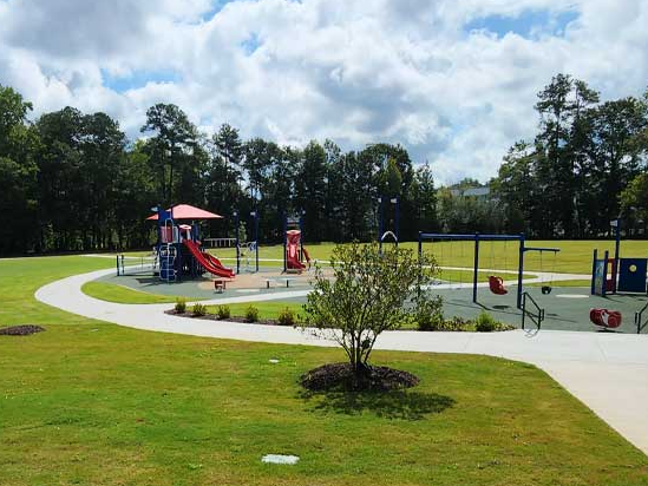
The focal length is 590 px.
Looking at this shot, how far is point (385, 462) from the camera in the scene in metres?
6.07

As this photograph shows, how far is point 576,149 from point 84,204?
58.3 metres

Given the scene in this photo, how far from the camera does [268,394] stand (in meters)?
8.55

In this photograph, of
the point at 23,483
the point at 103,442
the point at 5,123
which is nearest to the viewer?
the point at 23,483

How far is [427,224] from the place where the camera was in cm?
7889

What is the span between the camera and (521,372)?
33.9ft

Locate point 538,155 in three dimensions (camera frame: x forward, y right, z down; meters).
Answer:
(80.84, 25.25, -10.30)

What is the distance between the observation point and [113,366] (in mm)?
10133

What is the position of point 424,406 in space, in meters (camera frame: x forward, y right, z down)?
(8.18, 1.28, 2.24)

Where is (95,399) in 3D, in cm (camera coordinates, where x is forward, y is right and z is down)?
(800, -339, 230)

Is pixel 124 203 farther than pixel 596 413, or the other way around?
pixel 124 203

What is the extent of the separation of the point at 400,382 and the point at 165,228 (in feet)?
72.0

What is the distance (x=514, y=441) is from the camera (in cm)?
692

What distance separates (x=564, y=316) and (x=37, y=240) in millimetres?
54937

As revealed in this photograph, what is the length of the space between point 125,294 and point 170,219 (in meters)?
8.45

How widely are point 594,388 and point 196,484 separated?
651 centimetres

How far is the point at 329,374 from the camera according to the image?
9.28 m

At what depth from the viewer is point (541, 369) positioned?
34.6 ft

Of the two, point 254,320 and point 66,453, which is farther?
point 254,320

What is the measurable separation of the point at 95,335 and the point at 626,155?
7506cm

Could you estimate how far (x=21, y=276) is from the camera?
1178 inches

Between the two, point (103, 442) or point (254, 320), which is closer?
point (103, 442)

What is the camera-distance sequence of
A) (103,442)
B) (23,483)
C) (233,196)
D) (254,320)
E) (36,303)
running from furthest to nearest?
(233,196) > (36,303) > (254,320) > (103,442) > (23,483)
